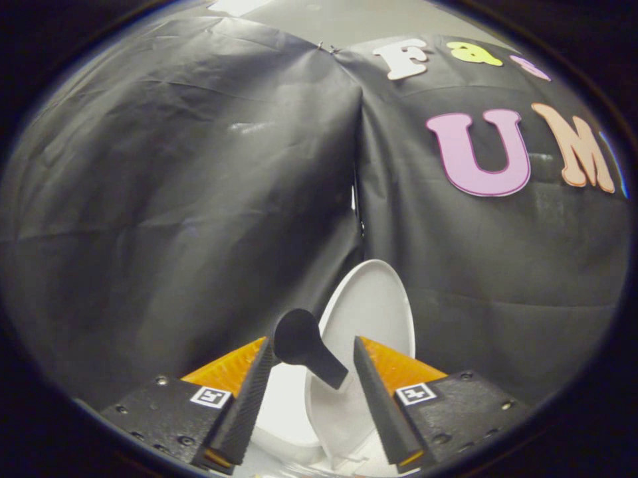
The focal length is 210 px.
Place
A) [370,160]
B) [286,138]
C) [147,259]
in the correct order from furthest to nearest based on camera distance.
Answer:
[370,160], [286,138], [147,259]

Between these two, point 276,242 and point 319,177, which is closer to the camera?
point 276,242

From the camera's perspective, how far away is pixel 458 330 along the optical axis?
0.426m

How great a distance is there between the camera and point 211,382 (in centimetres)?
6.9

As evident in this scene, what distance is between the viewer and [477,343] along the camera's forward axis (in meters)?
0.388

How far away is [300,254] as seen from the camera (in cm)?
39.6

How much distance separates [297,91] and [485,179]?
0.653m

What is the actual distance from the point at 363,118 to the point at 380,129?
9.1 centimetres

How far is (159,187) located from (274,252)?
0.247 meters

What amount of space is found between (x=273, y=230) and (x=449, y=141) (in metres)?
0.584

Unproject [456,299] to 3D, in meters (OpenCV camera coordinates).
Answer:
(0.350, 0.175, 0.439)

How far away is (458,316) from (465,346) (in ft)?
0.398

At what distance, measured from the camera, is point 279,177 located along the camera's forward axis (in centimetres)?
41.4

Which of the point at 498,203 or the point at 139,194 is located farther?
the point at 498,203

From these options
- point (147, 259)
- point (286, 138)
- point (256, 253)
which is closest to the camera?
point (147, 259)

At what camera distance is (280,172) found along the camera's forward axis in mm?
418

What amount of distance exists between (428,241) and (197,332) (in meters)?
0.545

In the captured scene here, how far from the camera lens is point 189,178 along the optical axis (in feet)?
1.030

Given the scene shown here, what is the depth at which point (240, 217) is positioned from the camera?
34.3 cm

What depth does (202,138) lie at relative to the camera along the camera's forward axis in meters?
0.344

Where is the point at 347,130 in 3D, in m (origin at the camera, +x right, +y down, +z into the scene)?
(0.089, -0.394, 0.590)

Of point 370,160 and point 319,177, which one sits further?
point 370,160

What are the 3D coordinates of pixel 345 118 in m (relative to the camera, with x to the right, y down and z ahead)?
(0.088, -0.454, 0.591)
